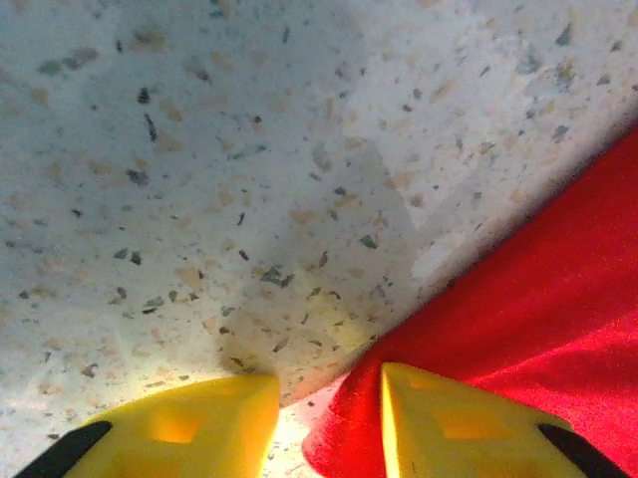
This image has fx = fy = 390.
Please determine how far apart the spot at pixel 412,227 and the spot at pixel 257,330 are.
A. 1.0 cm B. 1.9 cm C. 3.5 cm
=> C. 3.5 cm
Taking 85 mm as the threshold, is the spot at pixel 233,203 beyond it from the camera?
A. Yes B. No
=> B. No
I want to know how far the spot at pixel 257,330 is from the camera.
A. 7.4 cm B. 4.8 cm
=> A. 7.4 cm
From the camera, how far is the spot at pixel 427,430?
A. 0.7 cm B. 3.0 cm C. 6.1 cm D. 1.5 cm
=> C. 6.1 cm
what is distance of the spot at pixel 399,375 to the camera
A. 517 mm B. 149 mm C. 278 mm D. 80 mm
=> D. 80 mm
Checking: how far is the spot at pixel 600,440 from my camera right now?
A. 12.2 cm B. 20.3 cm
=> A. 12.2 cm
